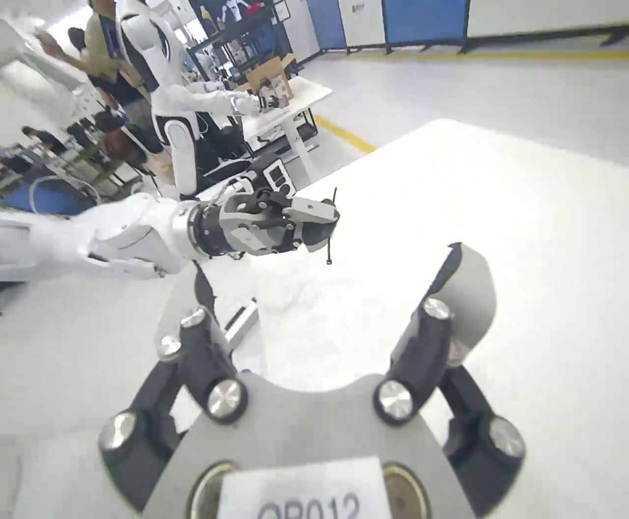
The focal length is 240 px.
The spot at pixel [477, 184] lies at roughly 0.38 m from the camera.
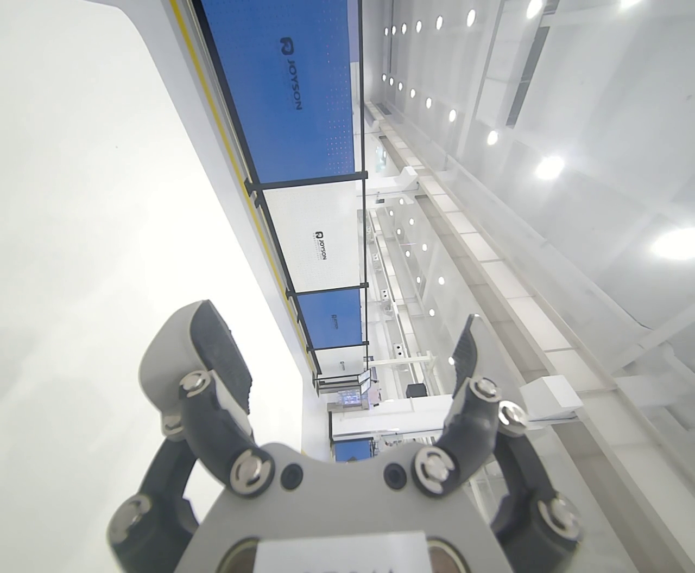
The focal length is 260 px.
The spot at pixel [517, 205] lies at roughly 5.22 m from the camera.
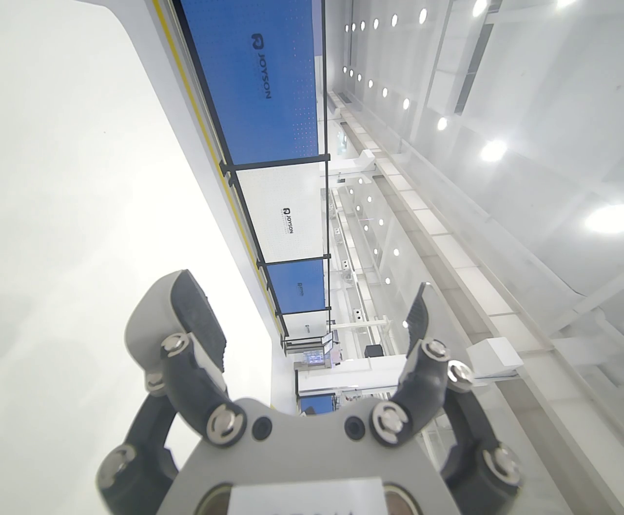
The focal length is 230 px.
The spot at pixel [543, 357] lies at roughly 3.94 m from the camera.
